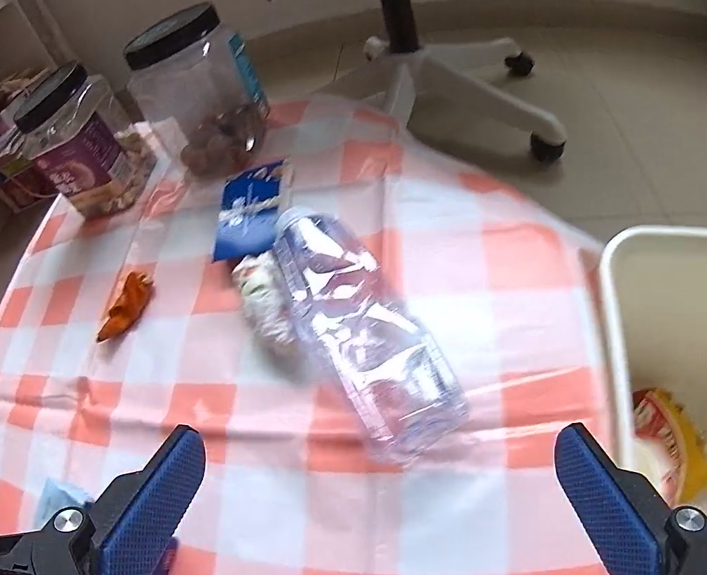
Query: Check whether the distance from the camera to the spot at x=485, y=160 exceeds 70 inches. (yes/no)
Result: no
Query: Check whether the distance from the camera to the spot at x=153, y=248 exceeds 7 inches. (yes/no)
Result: yes
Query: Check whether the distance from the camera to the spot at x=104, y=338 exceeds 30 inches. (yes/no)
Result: no
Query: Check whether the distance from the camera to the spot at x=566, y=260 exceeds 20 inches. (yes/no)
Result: no
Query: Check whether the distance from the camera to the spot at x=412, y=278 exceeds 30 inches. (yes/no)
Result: no
